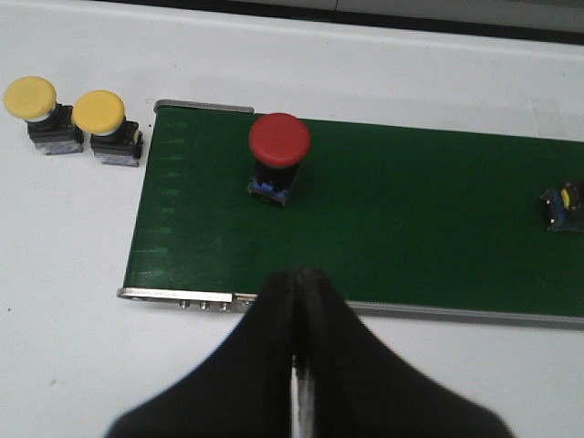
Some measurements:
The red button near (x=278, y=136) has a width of 39 millimeters.
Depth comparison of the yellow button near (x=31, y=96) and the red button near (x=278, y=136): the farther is the yellow button.
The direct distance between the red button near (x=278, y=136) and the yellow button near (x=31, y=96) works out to 205 millimeters.
